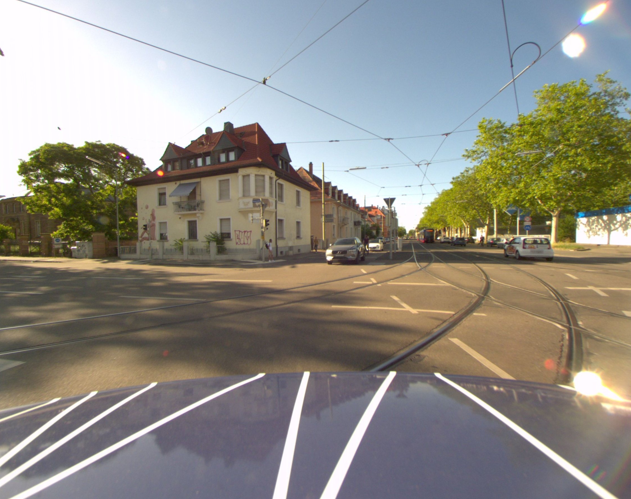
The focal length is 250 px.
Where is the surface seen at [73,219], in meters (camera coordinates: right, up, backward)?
(-25.75, 3.19, -26.05)

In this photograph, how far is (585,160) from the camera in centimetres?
2251

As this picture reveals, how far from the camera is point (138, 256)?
22.5 meters

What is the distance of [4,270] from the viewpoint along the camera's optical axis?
16.0 metres

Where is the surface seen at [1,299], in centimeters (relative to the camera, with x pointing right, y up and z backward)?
(-966, -152, -750)

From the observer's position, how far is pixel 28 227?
135ft

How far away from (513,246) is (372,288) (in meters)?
14.7

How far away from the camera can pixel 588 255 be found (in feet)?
64.3

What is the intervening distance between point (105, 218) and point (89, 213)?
6.52ft

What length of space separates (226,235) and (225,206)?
2.57 m

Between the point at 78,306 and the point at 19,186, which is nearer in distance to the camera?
the point at 78,306

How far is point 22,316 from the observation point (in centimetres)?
565

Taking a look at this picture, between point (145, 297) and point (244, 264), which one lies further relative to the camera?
point (244, 264)

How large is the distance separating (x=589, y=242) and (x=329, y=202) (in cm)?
3127

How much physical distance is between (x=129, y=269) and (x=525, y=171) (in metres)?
43.1

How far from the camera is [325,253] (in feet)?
87.1

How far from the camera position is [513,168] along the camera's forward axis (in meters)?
27.0

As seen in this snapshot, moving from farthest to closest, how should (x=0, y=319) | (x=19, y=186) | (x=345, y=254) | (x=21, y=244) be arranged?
(x=21, y=244)
(x=19, y=186)
(x=345, y=254)
(x=0, y=319)

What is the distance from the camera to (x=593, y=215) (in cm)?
3096

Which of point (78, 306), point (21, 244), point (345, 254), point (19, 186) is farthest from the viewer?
point (21, 244)

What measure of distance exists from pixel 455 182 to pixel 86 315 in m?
52.5

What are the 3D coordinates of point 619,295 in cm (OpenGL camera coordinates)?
(764, -115, -673)

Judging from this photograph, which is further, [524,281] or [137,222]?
[137,222]
